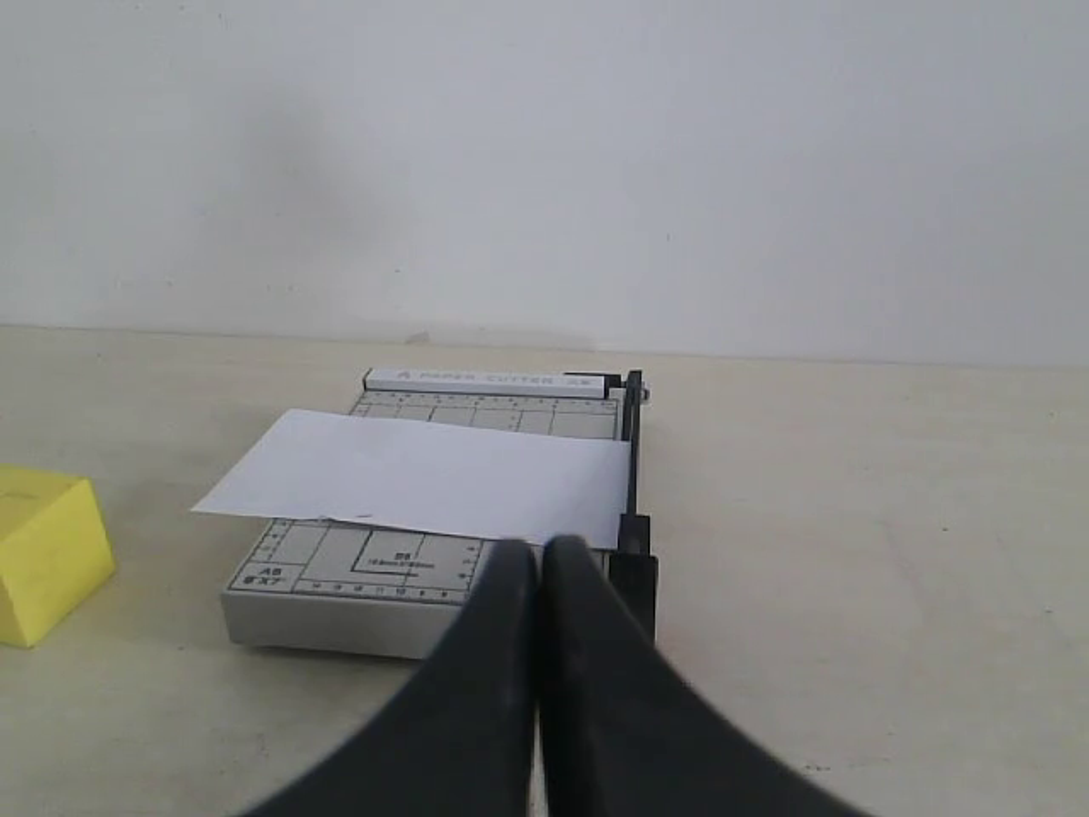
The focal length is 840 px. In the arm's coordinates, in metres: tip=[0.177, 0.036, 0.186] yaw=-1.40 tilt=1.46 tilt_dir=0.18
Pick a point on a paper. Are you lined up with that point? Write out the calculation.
Paper: at (410, 475)
Spot straight below the gripper: below the image
Error right in the image: about -0.076 m
Error up in the image: about 0.306 m
Image right, in the arm's axes = (cos(yaw), sin(yaw)) = (cos(-1.40), sin(-1.40)) = (0.170, -0.985)
Image up, in the arm's axes = (-sin(yaw), cos(yaw)) = (0.985, 0.170)
Move = error right * image right + error up * image up = -0.076 * (0.170, -0.985) + 0.306 * (0.985, 0.170) = (0.288, 0.127) m
New position = tip + move = (0.177, 0.036) + (0.288, 0.127) = (0.465, 0.163) m
Distance to move = sqrt(0.288^2 + 0.127^2) = 0.315 m
Lined up (within 0.02 m)? 0.315 >= 0.02, so no
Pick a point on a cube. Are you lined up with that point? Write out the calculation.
Cube: at (55, 545)
Spot straight below the gripper: below the image
Error right in the image: about -0.245 m
Error up in the image: about 0.246 m
Image right, in the arm's axes = (cos(yaw), sin(yaw)) = (cos(-1.40), sin(-1.40)) = (0.170, -0.985)
Image up, in the arm's axes = (-sin(yaw), cos(yaw)) = (0.985, 0.170)
Move = error right * image right + error up * image up = -0.245 * (0.170, -0.985) + 0.246 * (0.985, 0.170) = (0.201, 0.283) m
New position = tip + move = (0.177, 0.036) + (0.201, 0.283) = (0.378, 0.319) m
Distance to move = sqrt(0.201^2 + 0.283^2) = 0.347 m
Lined up (within 0.02 m)? 0.347 >= 0.02, so no
